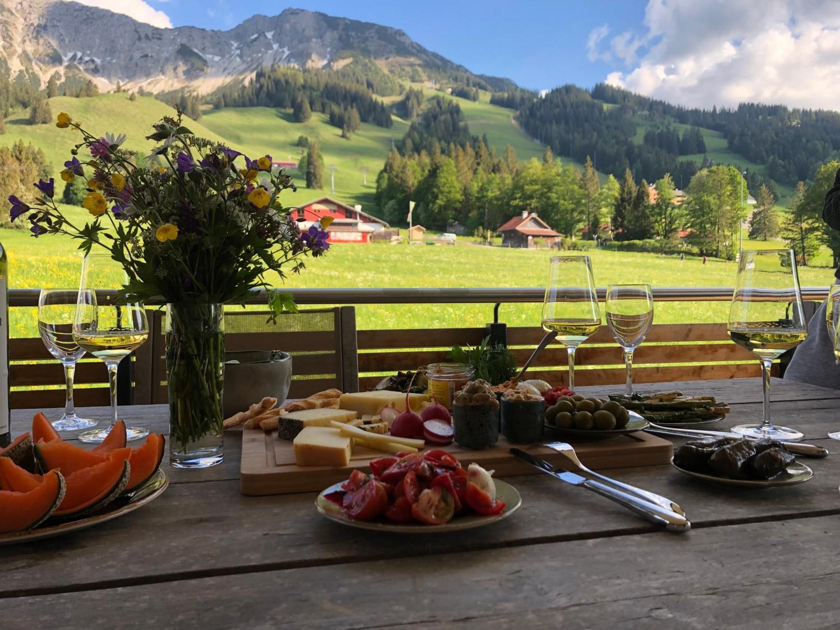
foreground pick, the glass vase vs the white plate @ <421, 527>: The white plate
breadth of the wine glass @ <767, 321>: 3.3 in
the white plate @ <421, 527> span: 6.6 in
3D dist the flower bouquet @ <183, 249> to the glass vase @ <195, 383>: 5.5 in
the flower bouquet real width: 12.2 in
true width of the glass vase: 2.3 in
the glass vase long side: 6.8 in
